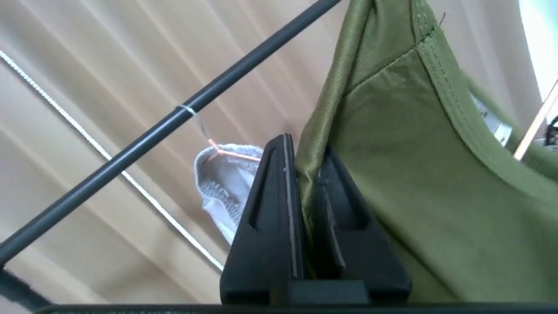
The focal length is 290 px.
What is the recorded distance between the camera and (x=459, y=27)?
779 mm

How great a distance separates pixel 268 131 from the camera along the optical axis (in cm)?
59.9

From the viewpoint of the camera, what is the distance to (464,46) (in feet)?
2.650

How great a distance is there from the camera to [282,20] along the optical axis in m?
0.547

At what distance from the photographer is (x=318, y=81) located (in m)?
0.616

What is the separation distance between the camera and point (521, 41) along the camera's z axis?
0.917 meters
